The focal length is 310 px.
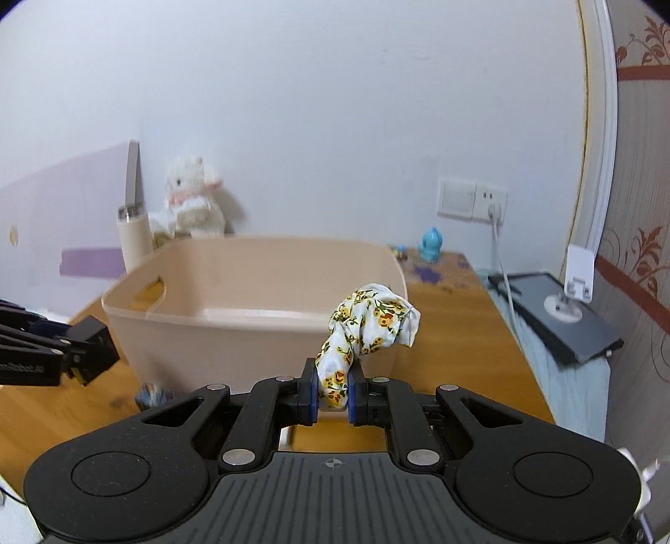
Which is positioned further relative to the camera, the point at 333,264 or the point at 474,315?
the point at 474,315

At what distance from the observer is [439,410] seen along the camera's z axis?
8.5 centimetres

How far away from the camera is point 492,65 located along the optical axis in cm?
49.2

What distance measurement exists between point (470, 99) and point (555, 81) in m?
0.251

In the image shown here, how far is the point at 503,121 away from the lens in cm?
55.3

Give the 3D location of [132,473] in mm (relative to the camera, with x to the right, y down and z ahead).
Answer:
(-40, 35, 44)

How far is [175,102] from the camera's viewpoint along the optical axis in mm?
596

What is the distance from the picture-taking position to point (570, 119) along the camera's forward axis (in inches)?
20.07

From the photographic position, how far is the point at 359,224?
71.7cm

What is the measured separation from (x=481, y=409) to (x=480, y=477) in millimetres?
35

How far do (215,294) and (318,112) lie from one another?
0.453 meters

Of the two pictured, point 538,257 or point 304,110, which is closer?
point 304,110

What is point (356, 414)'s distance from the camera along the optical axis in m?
0.094

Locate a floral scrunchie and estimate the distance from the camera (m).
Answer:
(368, 327), 0.125 m

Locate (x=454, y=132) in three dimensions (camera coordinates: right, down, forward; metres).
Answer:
(0.263, -0.355, 0.587)

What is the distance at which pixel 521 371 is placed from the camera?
341 mm

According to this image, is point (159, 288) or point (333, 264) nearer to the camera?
point (333, 264)

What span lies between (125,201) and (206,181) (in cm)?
27.1
